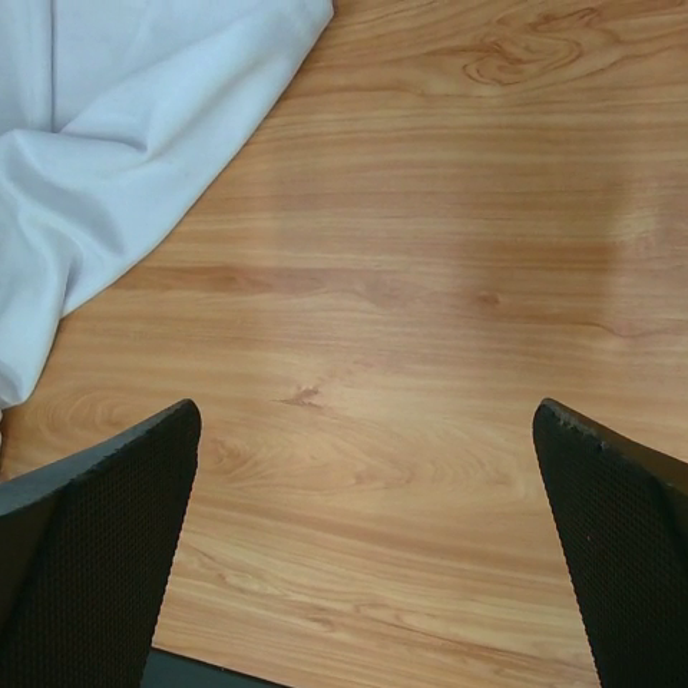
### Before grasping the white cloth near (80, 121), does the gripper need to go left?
yes

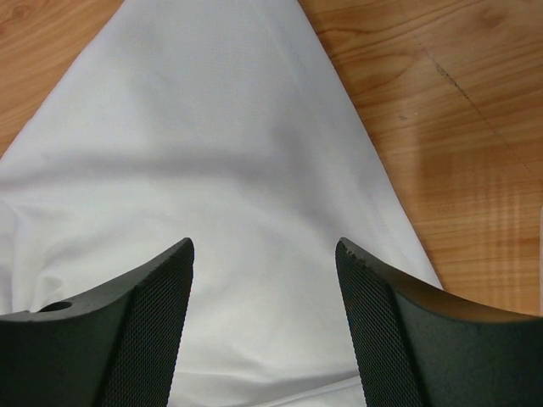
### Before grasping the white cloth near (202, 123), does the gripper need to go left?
yes

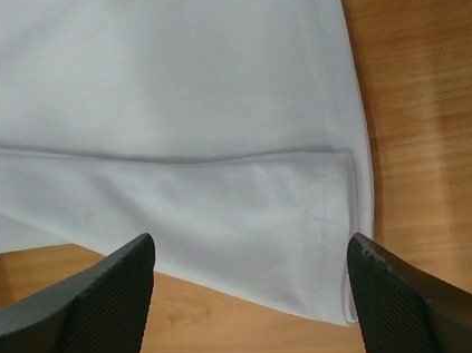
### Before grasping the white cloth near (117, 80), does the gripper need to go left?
yes

